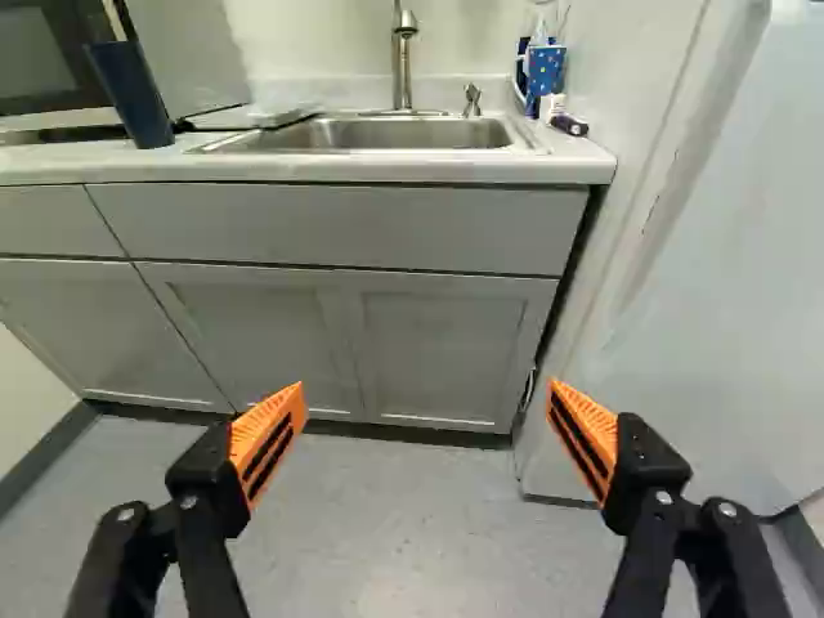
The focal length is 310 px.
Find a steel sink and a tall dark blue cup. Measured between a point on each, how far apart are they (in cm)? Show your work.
Steel sink: pixel (388, 133), depth: about 84.0 cm
Tall dark blue cup: pixel (128, 95), depth: about 51.2 cm
Gap in the image plane: about 44.0 cm
Depth gap = 84.0 - 51.2 = 32.8 cm
Straight-line distance = sqrt(gap in the image plane^2 + depth gap^2) = sqrt(44.0^2 + 32.8^2) = 54.9 cm
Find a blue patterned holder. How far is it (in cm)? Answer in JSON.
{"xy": [543, 76], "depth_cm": 71.8}
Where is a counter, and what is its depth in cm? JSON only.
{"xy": [309, 165], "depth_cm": 49.0}
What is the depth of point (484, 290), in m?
0.603
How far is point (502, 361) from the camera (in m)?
0.716
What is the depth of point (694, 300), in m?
0.405
